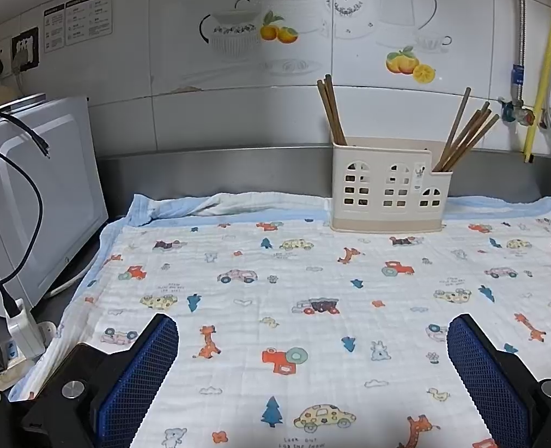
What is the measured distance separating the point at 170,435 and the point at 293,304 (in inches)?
8.23

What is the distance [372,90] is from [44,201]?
0.571 m

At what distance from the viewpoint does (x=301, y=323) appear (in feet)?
1.184

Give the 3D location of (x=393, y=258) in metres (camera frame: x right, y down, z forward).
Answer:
(0.169, 0.050, 0.460)

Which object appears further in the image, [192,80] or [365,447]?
[192,80]

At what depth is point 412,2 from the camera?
1.562 ft

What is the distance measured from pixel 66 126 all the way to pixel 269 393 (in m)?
0.471

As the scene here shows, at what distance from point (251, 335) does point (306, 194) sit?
0.336 meters

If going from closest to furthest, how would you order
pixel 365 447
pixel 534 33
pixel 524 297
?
pixel 365 447, pixel 524 297, pixel 534 33

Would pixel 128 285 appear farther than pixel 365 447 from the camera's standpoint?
Yes

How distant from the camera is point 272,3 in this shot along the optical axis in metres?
0.491

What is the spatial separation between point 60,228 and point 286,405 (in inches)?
16.11

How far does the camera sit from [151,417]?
252 mm

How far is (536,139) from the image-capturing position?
57.8cm

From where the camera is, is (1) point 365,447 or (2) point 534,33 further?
(2) point 534,33

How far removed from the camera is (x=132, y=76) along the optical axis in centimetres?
54.8

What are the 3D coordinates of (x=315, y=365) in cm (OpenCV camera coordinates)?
(3.6, 13.8, 30.6)

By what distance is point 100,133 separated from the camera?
1.957 ft

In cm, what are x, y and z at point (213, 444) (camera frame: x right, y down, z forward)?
(-5.6, 18.1, 23.1)

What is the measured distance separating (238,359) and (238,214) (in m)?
0.323

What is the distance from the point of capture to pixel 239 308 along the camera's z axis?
1.263ft

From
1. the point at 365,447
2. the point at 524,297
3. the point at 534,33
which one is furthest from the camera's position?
the point at 534,33

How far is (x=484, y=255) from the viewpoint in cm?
44.8
